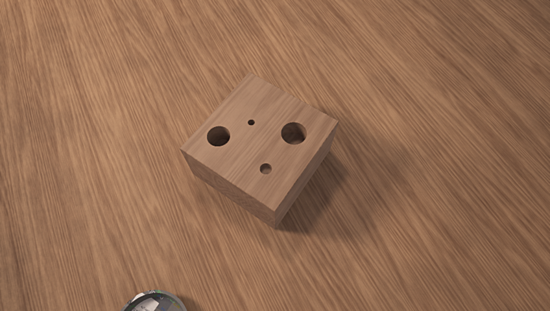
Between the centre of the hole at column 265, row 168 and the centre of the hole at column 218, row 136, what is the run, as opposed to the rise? 2.1 inches
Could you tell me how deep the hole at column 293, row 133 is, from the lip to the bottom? 0.8 inches
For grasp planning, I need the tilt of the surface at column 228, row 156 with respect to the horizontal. 0°
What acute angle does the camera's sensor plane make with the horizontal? 26°
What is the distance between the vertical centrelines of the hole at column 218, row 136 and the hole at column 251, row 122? 1.2 inches
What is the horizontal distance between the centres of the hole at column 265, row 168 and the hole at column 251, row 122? 1.9 inches
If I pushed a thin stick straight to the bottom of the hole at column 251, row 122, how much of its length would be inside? 0.3 inches
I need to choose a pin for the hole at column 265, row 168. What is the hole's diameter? 0.4 inches
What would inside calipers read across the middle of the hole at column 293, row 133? 0.9 inches
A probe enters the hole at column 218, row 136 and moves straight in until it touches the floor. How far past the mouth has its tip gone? 1.0 inches
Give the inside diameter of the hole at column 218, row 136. 0.8 inches
